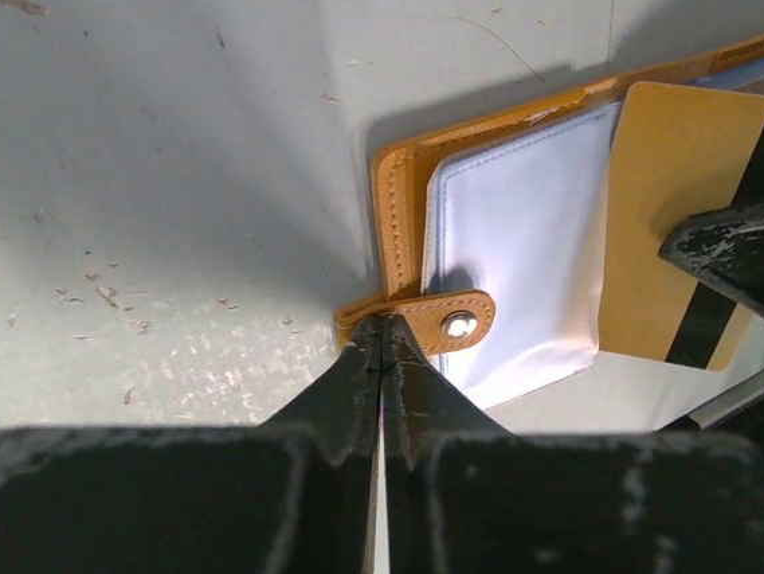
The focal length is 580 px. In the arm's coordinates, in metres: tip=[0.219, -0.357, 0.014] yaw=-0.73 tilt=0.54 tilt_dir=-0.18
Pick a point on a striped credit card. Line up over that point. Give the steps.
Striped credit card: at (717, 148)
Where the gripper would land: (371, 315)
Offset right in the image ≈ 0.091 m
Offset up in the image ≈ 0.038 m
Image right, in the arm's axes = (cos(yaw), sin(yaw)) = (cos(-0.73), sin(-0.73)) = (0.745, -0.667)
Image up, in the arm's axes = (-sin(yaw), cos(yaw)) = (0.667, 0.745)
Move = offset right × image right + offset up × image up = 0.091 × (0.745, -0.667) + 0.038 × (0.667, 0.745) = (0.093, -0.032) m
New position = tip + move = (0.219, -0.357) + (0.093, -0.032) = (0.312, -0.389) m
Distance to move = √(0.093² + (-0.032)²) = 0.098 m
Already lined up (within 0.02 m)? 0.098 ≥ 0.02, so no
